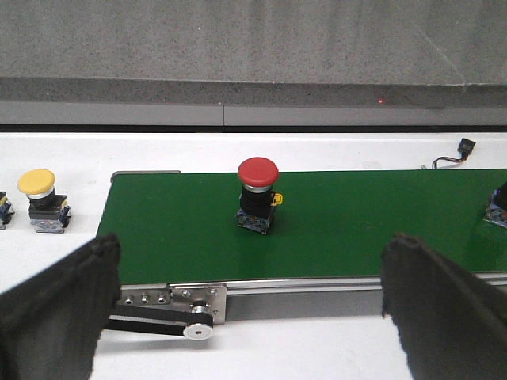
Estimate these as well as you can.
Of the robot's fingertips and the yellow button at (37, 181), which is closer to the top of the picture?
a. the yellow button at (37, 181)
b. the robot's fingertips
a.
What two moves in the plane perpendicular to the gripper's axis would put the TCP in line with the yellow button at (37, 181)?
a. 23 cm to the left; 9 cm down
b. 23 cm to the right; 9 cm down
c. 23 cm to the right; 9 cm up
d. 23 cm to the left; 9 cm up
a.
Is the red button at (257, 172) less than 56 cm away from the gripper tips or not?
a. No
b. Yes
b.
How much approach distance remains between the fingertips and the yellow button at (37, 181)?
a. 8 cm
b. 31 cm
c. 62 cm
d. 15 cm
b.
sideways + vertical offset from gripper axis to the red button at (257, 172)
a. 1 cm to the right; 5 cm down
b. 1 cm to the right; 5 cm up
a.
